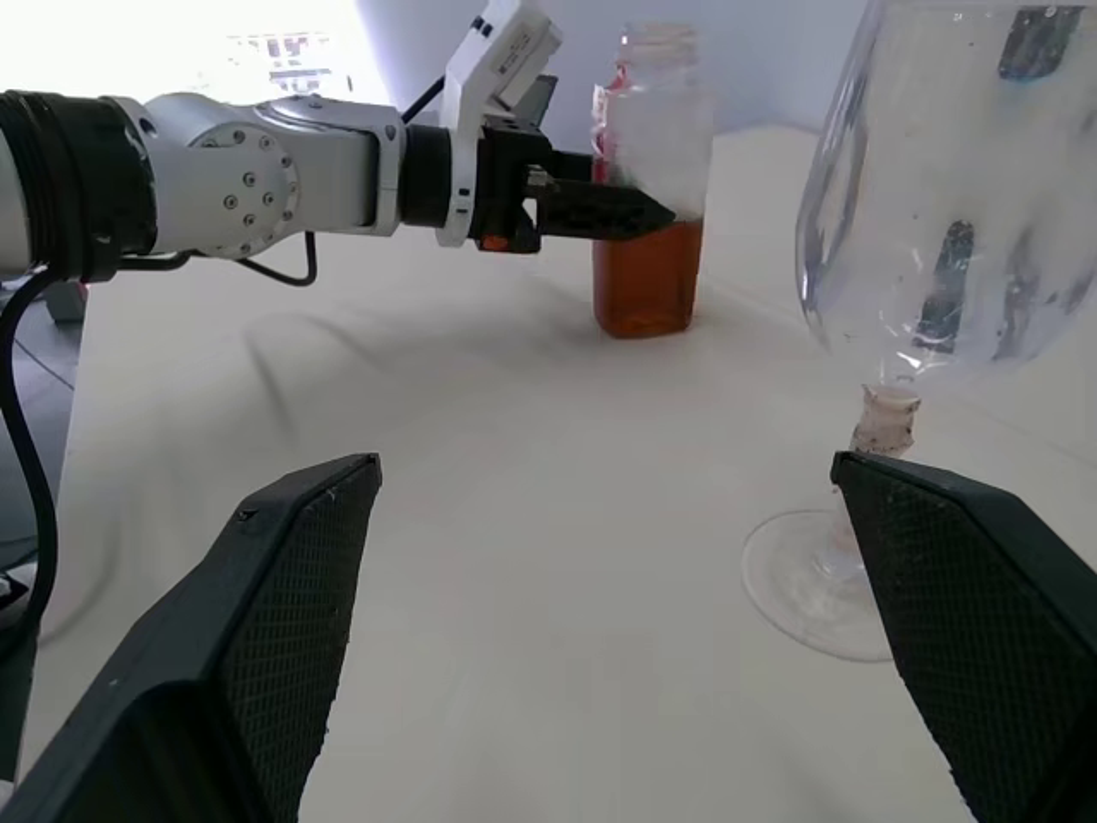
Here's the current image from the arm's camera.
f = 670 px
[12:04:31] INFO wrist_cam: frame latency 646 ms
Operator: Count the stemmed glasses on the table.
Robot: There is one stemmed glass on the table.
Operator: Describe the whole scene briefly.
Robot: A white robot arm with a black gripper reaches in from the left and holds a clear bottle partly filled with reddish-brown liquid on a white table. A clear stemmed glass stands on the right, and the two dark jaws of the camera's own gripper are in the foreground.
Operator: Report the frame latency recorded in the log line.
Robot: The recorded frame latency is 646 ms.
Operator: To pick up the drink at (648, 278), how wide is it across? Roughly is fine.
Robot: 2 inches.
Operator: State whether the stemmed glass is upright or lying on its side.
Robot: Upright
